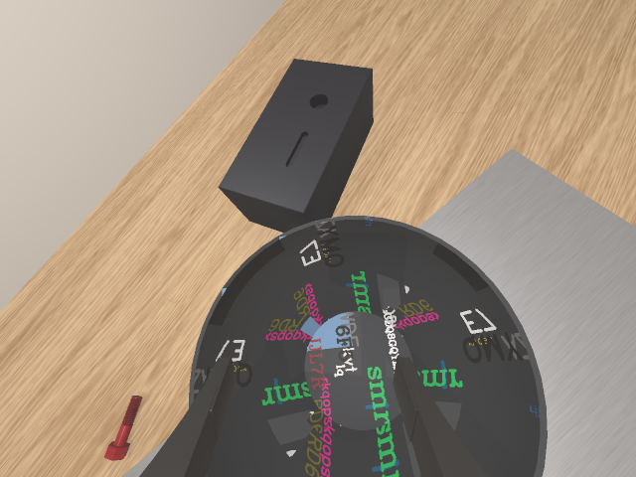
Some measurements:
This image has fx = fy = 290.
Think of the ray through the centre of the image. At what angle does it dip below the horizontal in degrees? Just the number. 65
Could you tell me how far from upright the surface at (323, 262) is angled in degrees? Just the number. 29
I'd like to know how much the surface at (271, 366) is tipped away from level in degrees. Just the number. 56
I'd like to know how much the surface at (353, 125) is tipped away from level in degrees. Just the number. 90
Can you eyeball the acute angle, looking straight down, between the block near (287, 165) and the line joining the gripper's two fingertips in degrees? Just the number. 67
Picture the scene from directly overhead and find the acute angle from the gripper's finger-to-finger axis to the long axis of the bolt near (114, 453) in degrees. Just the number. 78
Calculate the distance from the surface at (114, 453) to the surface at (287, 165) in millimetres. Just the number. 236
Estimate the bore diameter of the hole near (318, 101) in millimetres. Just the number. 15
